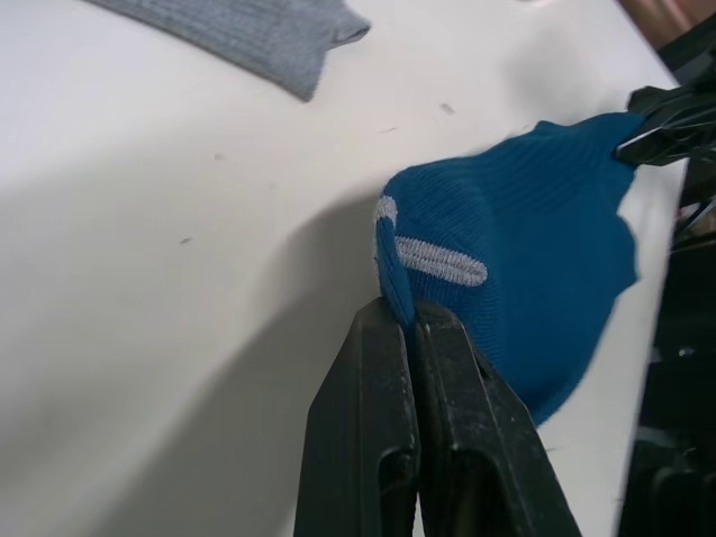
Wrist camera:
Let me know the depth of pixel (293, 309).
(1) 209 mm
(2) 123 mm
2
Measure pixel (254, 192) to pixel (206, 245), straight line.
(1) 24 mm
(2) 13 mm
1
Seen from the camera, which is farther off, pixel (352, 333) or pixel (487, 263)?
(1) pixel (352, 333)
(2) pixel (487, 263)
2
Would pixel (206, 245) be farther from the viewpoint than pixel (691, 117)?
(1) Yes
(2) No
2
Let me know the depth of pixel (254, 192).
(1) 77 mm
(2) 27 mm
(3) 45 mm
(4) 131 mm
4
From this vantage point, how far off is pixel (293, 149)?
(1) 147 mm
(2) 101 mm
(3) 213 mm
1
